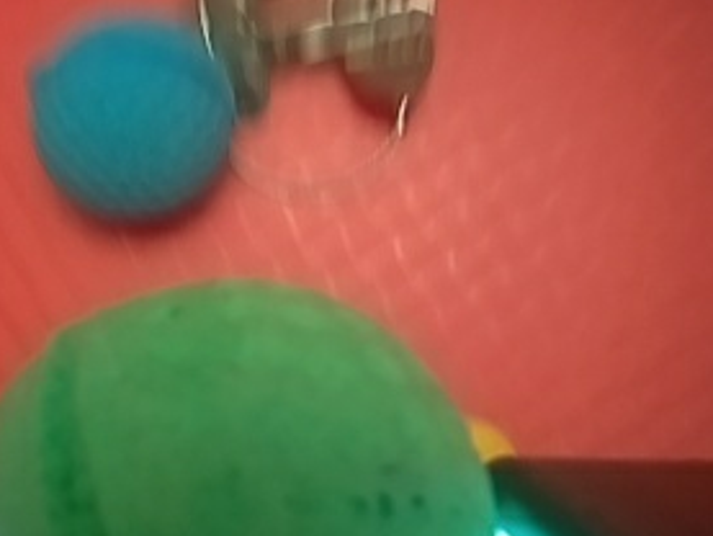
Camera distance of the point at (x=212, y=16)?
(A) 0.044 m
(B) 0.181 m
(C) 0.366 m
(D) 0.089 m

B

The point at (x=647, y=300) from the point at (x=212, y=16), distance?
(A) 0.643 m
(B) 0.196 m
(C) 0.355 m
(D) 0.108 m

D

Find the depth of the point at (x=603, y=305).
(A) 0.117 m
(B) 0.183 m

B

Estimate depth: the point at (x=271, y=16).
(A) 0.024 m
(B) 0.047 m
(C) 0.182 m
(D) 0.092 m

C

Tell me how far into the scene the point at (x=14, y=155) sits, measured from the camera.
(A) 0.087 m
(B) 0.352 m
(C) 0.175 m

C

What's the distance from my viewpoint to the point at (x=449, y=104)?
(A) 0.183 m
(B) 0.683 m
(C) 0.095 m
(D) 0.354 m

A

